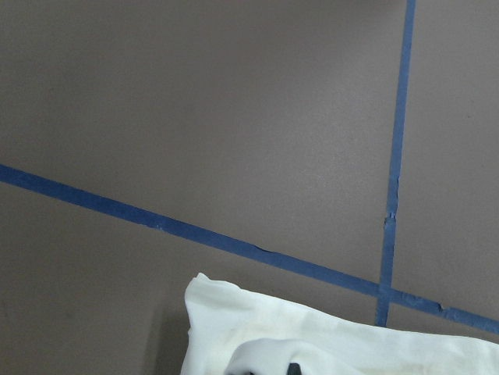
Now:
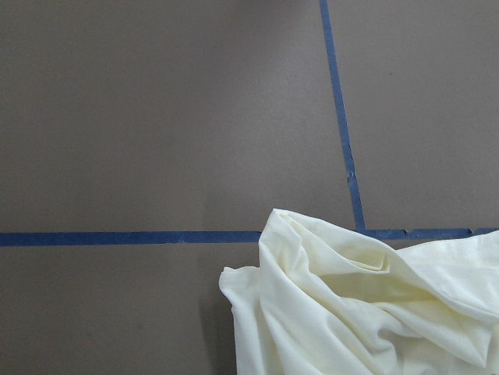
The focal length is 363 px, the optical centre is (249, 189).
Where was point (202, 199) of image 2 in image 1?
[201, 186]
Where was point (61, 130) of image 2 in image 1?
[68, 60]
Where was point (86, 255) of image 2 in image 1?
[39, 207]
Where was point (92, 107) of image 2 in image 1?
[112, 46]
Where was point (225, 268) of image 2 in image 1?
[200, 274]
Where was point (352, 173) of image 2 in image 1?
[393, 215]
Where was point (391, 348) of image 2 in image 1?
out of view
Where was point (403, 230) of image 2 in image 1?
[438, 304]
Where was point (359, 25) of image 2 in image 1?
[444, 54]
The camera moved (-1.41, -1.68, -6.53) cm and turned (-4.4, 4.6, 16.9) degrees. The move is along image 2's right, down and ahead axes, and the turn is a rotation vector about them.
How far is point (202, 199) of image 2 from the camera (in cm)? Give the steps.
Same point in image 1: (201, 186)
Lens distortion: small
With the camera's turn undone = (201, 186) rotated by (4.4, -4.6, -16.9) degrees = (168, 177)
Parallax in x = 168 - 202 = -34 px
Pixels from centre = 168 - 249 = -81 px
Depth = (focal length · move right - pixels from centre · move ahead) / parallax = (363 · (-1.41) - (-81) · (-6.53)) / (-34) = (-511.83 - 528.93) / (-34) = -1040.76 / (-34) = 30.6 cm
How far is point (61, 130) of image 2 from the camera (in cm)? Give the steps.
Same point in image 1: (68, 60)
Lens distortion: small
With the camera's turn undone = (68, 60) rotated by (4.4, -4.6, -16.9) degrees = (-12, 89)
Parallax in x = -12 - 61 = -73 px
Pixels from centre = -12 - 249 = -261 px
Depth = (focal length · move right - pixels from centre · move ahead) / parallax = (363 · (-1.41) - (-261) · (-6.53)) / (-73) = (-511.83 - 1704.33) / (-73) = -2216.16 / (-73) = 30.4 cm
